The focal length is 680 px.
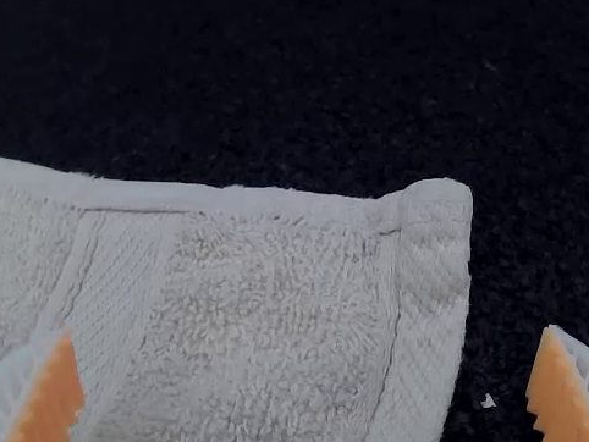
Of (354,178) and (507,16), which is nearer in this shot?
(354,178)

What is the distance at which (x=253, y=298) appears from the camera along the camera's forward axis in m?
0.131

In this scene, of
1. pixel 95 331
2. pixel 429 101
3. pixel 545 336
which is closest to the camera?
pixel 545 336

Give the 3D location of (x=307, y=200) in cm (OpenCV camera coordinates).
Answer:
(0.3, -0.4, 14.3)

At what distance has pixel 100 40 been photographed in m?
0.193

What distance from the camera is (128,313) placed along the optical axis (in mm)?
134

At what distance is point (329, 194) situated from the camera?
14.3 centimetres

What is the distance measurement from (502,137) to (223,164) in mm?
64

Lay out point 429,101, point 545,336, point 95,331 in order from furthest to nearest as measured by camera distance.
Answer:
point 429,101, point 95,331, point 545,336

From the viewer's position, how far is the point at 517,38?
0.536 ft

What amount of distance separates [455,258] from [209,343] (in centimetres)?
4.9

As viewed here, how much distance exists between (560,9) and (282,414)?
13.3 cm

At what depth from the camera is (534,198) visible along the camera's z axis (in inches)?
5.32

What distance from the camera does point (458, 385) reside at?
116mm

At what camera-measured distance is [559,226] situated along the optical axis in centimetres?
13.0

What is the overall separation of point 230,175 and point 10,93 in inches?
3.39

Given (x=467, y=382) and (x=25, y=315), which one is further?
(x=25, y=315)

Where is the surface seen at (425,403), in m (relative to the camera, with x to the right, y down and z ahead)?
(0.023, 0.032, 0.112)

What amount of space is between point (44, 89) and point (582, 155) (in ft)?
0.485

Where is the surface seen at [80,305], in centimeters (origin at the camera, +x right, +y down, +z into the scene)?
(-4.6, 1.8, 13.8)

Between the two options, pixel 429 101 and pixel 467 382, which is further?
pixel 429 101

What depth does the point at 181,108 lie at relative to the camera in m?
0.168

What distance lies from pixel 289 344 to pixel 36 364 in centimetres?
4.7
